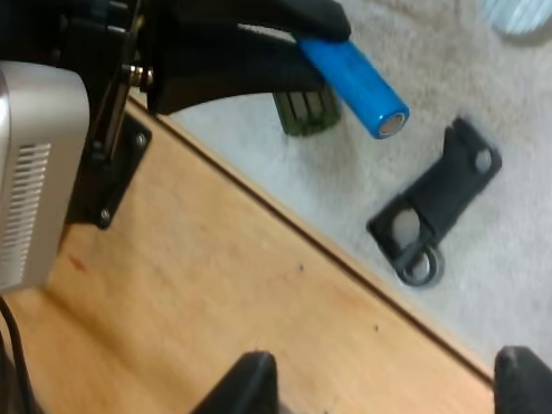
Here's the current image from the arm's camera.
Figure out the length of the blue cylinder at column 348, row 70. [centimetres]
4.8 cm or so.
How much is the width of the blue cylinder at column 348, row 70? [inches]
I'd estimate 0.7 in.
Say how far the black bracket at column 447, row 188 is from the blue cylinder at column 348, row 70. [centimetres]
Approximately 15.9 cm.
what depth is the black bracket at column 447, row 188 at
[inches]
16.2 in from the camera.
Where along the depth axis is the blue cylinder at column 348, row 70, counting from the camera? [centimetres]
Estimated at 27.1 cm.
